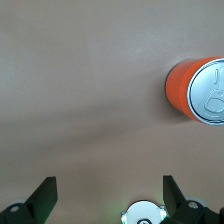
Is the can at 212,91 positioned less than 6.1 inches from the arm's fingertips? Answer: no
